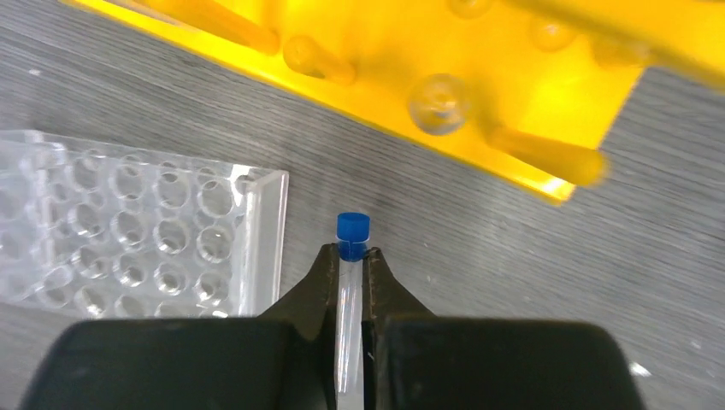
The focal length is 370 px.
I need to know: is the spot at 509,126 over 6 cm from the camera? yes
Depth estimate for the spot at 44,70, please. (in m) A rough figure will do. About 0.17 m from the camera.
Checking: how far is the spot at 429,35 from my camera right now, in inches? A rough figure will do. Somewhere near 5 in.
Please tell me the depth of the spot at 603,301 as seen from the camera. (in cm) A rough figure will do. I'd say 17 cm.
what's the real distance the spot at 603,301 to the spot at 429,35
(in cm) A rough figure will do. Around 14 cm.
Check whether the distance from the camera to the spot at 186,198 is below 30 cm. yes
